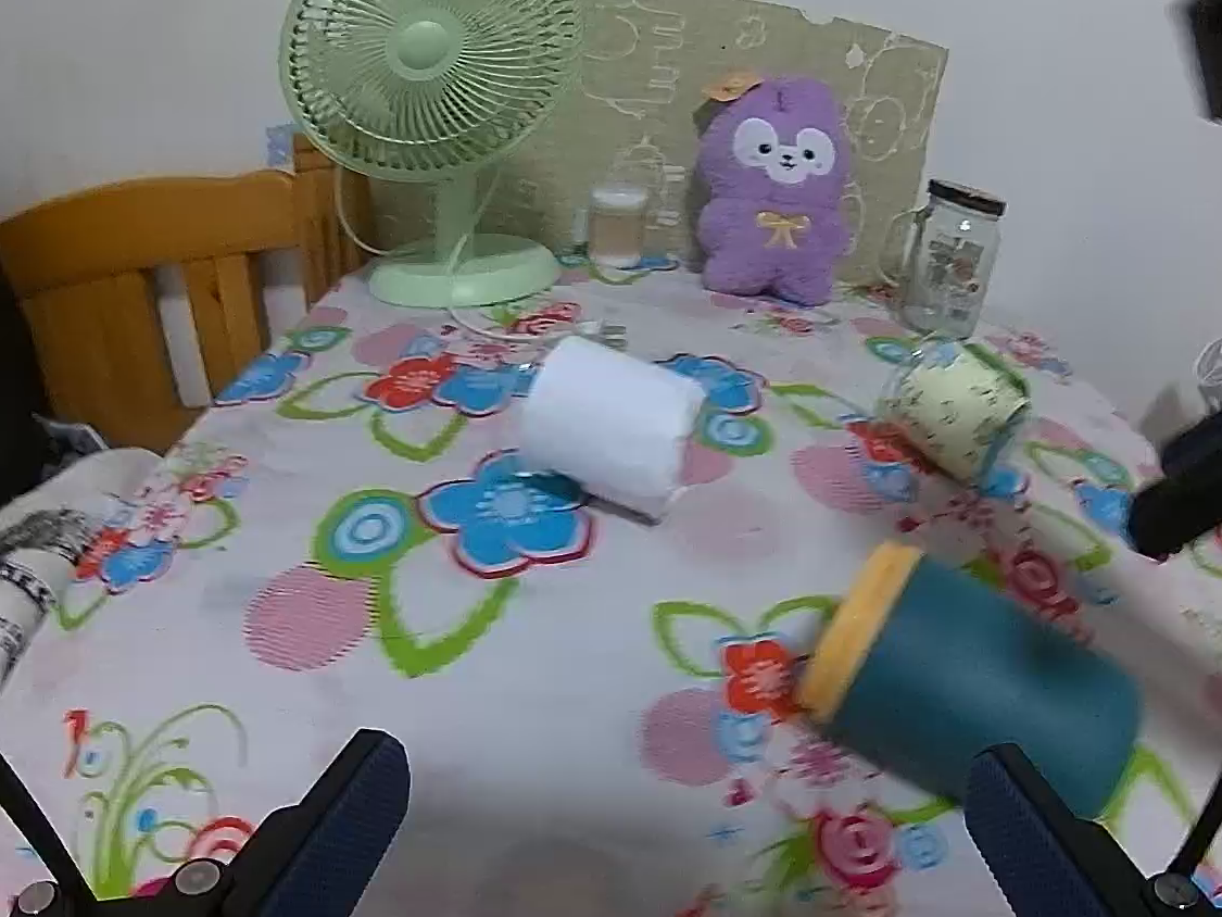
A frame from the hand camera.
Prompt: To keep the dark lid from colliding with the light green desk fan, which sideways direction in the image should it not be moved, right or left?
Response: Left

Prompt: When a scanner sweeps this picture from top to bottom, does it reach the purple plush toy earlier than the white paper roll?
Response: Yes

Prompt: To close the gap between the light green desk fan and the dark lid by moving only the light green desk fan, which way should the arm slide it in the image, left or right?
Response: Right

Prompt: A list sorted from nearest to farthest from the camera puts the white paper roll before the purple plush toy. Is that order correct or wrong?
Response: Correct

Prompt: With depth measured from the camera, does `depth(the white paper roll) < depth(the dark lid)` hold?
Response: Yes

